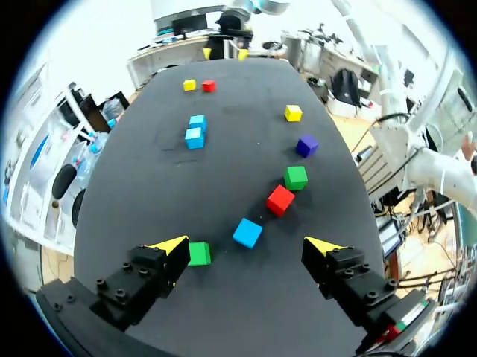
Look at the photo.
Reading the picture as a north-up map, is the red cube at (x=280, y=198) further south than the yellow cube at (x=294, y=113)?
yes
If you extend the line from the green cube at (x=199, y=251) through the purple cube at (x=307, y=145) beyond the purple cube at (x=307, y=145), does it keep heading right or left horizontally?
right
To crop this photo so the red cube at (x=280, y=198) is cut out but the green cube at (x=199, y=251) stays in, which side should be trimmed: right or left?
right
